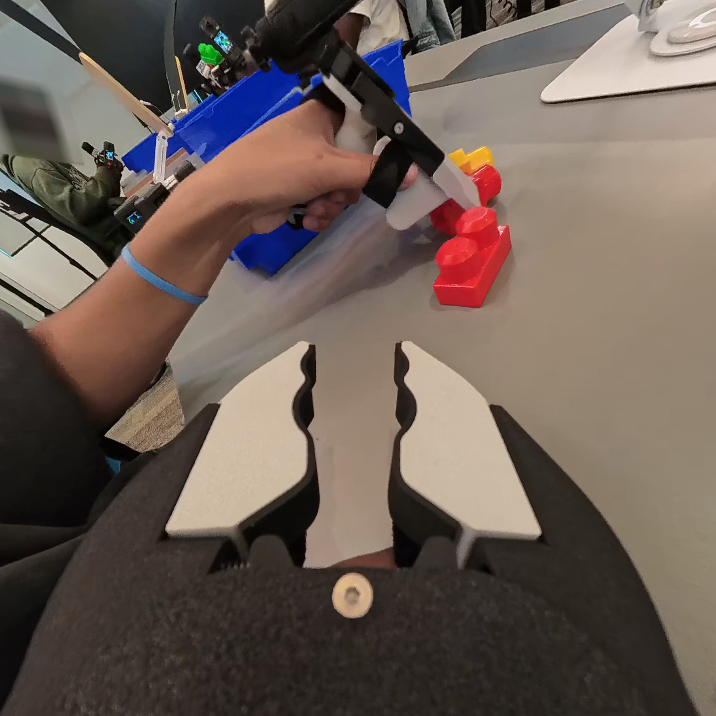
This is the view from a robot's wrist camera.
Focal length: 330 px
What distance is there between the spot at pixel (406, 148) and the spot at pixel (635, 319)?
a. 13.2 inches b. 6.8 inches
b. 6.8 inches
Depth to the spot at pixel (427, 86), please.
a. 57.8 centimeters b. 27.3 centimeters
a. 57.8 centimeters
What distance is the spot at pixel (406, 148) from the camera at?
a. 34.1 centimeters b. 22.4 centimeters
b. 22.4 centimeters
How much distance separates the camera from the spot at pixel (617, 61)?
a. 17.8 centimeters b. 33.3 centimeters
b. 33.3 centimeters
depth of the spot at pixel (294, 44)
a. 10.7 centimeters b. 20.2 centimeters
b. 20.2 centimeters
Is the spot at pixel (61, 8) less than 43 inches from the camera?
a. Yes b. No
b. No
